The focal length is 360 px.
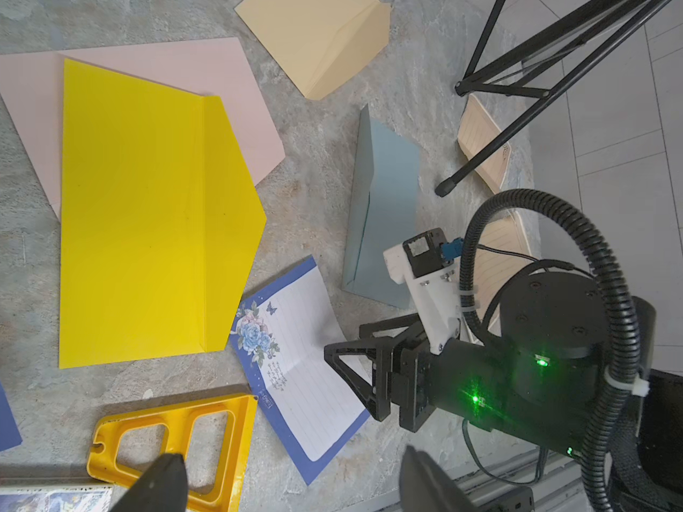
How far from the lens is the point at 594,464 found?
0.649 feet

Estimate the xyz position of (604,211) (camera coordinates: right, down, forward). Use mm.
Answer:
(466, -74, 720)

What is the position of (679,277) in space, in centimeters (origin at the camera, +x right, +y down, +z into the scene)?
(52.6, 3.2, 64.4)

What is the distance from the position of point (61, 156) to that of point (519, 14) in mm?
782

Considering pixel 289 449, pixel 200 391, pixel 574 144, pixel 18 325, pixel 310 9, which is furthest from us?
pixel 574 144

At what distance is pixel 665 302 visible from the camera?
2.146 feet

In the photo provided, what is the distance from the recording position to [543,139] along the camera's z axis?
0.802 metres

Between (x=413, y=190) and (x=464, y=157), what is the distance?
0.148 m

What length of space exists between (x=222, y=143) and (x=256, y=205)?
0.206 feet

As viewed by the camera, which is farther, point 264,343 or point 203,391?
point 264,343

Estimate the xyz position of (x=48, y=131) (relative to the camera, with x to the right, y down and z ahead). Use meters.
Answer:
(-0.220, -0.088, 0.243)

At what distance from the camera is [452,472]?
482 millimetres

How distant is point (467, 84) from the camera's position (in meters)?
0.573

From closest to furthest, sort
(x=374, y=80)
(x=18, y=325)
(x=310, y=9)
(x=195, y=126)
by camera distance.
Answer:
(x=18, y=325) → (x=195, y=126) → (x=310, y=9) → (x=374, y=80)

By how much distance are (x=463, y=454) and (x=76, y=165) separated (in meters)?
0.537

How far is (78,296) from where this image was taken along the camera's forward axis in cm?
24.1

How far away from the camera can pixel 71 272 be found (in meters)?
0.240

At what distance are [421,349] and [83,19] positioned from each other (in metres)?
0.371

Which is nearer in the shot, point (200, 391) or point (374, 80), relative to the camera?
point (200, 391)

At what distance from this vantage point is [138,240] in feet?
0.903

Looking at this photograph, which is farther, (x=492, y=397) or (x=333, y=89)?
(x=333, y=89)

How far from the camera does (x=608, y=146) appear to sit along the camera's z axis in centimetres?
72.3

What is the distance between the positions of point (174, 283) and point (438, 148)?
1.394 feet
